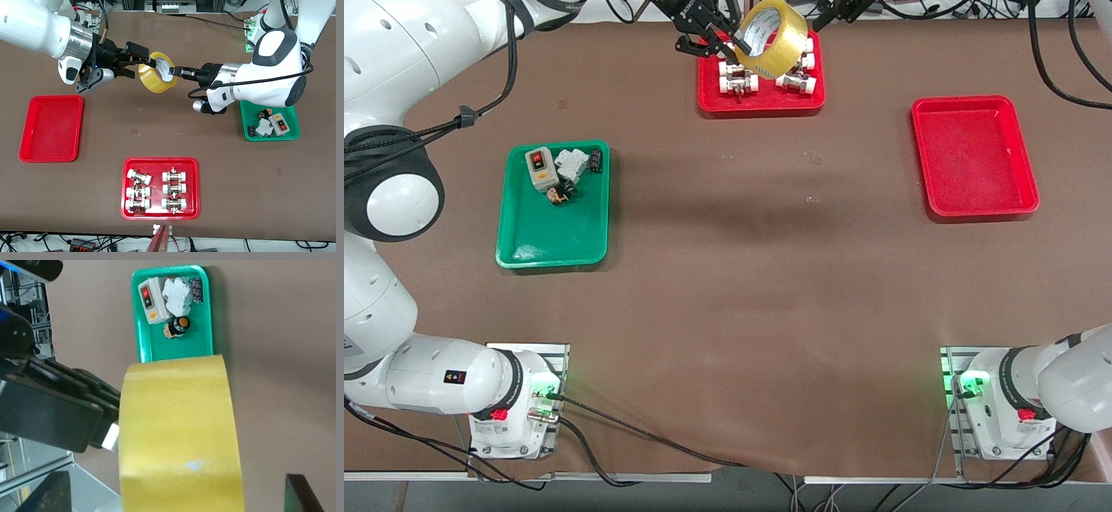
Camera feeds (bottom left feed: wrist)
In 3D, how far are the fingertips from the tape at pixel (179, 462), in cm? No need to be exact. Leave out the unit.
1
